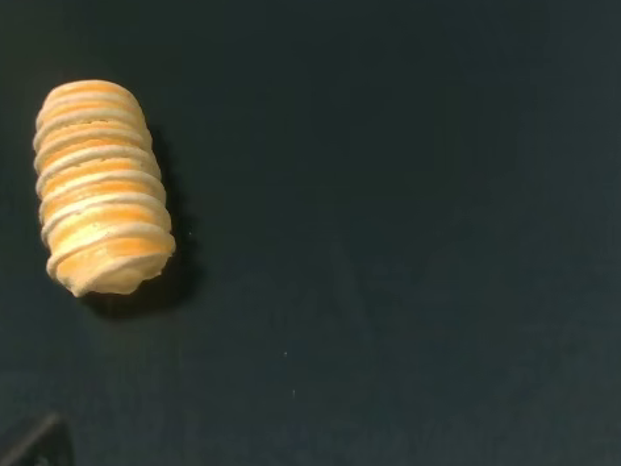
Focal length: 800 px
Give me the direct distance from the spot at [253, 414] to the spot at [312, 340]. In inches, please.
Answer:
2.0 in.
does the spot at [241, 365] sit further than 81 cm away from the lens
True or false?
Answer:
False.
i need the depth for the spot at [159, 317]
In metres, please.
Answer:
0.433 m.
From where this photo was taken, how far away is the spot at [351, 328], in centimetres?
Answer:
43.3 cm.
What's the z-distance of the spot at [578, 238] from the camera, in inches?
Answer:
18.8 in.
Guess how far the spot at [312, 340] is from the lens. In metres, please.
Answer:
0.427 m.
